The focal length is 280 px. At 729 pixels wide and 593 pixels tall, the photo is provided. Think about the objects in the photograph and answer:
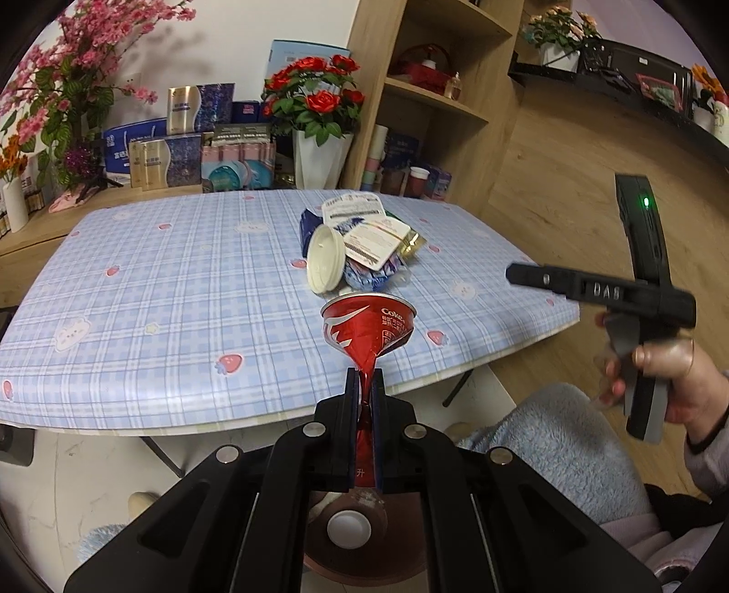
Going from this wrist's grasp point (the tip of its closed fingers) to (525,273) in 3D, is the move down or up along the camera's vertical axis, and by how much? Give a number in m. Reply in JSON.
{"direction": "up", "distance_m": 0.058}

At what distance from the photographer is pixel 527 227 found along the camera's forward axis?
817 mm

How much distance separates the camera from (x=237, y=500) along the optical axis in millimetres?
53

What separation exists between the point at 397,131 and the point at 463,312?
93.0 cm

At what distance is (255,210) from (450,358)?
48.7 centimetres

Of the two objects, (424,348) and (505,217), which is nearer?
(424,348)

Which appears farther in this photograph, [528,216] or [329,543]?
[528,216]

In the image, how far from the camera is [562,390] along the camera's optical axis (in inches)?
13.51

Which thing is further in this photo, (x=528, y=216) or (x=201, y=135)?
(x=528, y=216)

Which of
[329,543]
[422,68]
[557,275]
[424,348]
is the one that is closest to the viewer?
[557,275]

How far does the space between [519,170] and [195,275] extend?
101.1cm

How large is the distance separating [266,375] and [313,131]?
580 mm

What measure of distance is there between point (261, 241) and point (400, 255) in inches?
9.52

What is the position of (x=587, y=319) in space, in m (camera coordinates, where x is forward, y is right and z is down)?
(0.642, 0.678, 0.048)

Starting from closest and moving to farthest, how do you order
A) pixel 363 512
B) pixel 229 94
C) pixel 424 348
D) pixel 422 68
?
pixel 424 348, pixel 363 512, pixel 229 94, pixel 422 68

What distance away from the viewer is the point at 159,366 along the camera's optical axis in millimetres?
233

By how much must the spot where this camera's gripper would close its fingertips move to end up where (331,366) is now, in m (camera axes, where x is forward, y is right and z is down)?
(0.163, -0.033, 0.033)

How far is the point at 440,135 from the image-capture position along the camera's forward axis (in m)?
0.97

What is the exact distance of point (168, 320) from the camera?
282 mm

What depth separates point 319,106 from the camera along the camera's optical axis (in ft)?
1.75

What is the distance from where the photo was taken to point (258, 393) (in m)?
0.26

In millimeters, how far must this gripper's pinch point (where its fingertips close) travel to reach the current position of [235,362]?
191

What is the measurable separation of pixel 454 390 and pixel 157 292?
83.8cm

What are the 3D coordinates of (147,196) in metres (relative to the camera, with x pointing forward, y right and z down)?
(0.615, -0.647, -0.319)

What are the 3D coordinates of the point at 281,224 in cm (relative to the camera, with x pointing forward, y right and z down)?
(52.5, -15.9, -15.6)

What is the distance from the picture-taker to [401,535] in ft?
1.31

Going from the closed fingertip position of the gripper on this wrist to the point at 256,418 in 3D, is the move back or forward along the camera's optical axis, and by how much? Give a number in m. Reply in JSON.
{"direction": "forward", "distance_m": 0.121}
